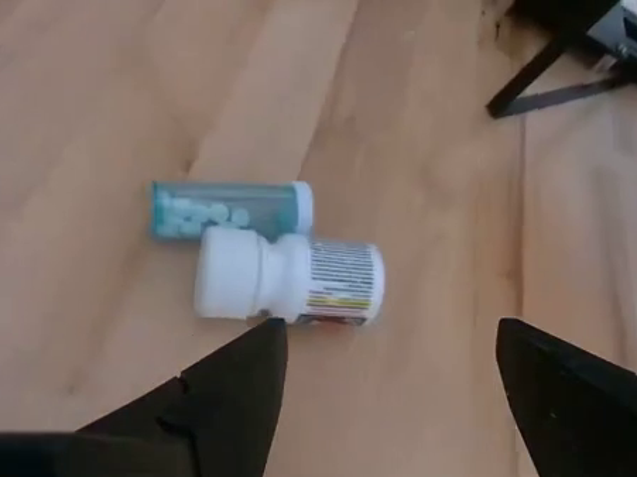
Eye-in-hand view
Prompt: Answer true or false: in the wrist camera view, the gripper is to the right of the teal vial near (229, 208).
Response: True.

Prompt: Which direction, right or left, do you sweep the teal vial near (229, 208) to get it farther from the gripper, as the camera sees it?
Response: Left.

